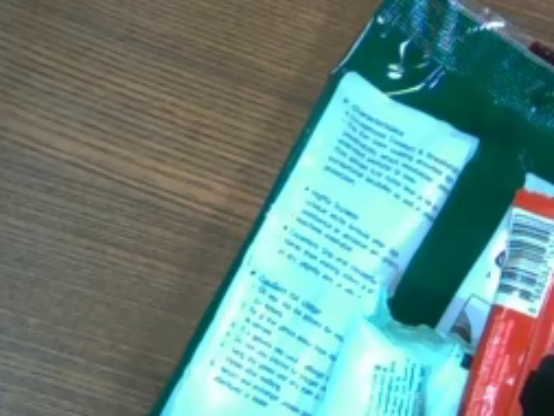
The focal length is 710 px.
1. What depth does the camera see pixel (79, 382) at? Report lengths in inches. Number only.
9.6
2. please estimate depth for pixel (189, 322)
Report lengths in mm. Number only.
253
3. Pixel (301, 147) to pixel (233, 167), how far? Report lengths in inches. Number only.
1.0
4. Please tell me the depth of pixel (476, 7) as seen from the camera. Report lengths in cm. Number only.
27.7
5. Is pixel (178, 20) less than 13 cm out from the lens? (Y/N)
N
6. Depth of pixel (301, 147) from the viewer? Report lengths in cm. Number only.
25.2
